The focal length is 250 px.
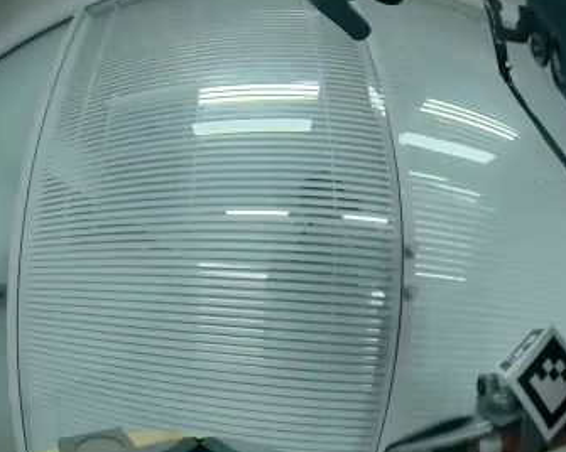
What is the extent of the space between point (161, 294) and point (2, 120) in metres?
1.031

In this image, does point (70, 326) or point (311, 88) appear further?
point (311, 88)

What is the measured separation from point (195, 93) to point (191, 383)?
2.635 feet

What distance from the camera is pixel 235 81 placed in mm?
743

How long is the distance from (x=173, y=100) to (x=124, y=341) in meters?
0.703

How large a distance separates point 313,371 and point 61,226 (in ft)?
2.621

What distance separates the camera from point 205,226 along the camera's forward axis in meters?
0.614

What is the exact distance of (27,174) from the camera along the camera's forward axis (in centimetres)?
57.2

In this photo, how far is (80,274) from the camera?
0.534 metres

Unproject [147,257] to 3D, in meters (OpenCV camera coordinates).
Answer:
(-0.330, 0.065, 0.574)

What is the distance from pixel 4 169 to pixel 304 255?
106.1cm

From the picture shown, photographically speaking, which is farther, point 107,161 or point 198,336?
point 107,161

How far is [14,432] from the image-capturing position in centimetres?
32.6

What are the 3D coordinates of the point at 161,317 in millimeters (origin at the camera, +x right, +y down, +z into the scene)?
(-286, 216, 537)

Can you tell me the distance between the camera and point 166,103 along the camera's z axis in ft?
2.309

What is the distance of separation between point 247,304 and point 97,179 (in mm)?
551

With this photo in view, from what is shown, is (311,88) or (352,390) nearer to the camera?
(352,390)

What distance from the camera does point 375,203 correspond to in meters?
0.687

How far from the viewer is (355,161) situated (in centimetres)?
71.0

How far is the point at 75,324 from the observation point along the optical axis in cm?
49.2

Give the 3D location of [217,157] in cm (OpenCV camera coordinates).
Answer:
(-16.1, -18.2, 66.9)
